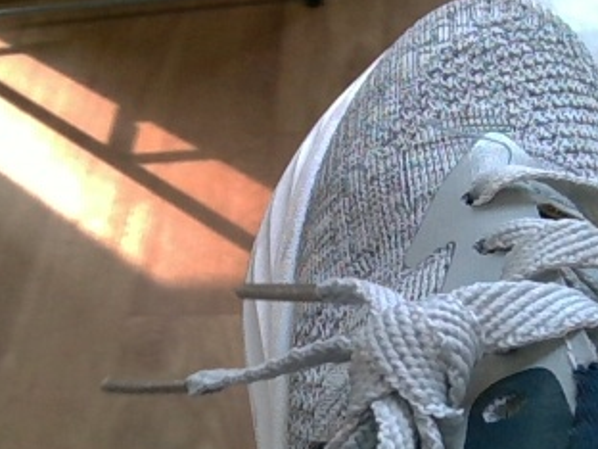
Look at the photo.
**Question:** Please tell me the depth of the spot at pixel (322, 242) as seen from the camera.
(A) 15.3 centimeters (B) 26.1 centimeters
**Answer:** (A) 15.3 centimeters

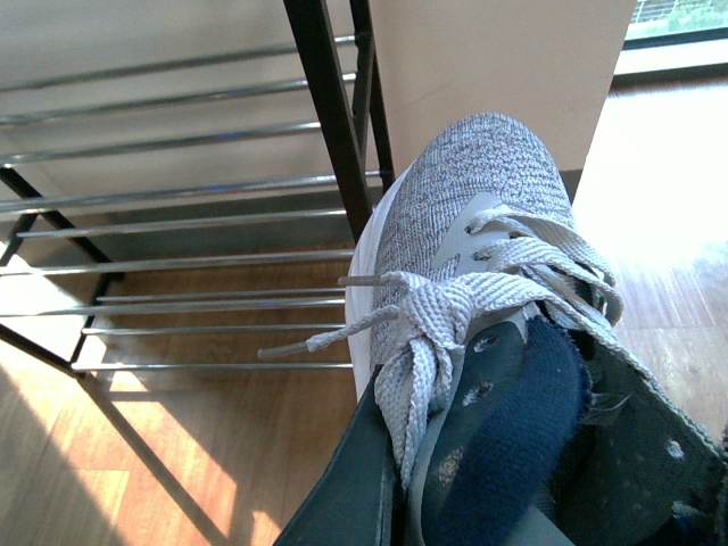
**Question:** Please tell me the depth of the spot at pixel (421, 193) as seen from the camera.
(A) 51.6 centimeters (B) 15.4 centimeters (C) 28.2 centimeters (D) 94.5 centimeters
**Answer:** (B) 15.4 centimeters

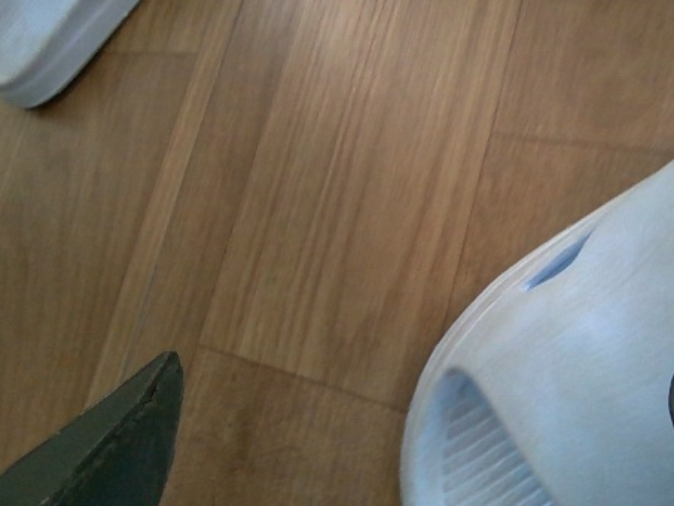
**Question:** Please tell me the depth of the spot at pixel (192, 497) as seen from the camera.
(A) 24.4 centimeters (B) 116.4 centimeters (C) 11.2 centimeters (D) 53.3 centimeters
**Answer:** (A) 24.4 centimeters

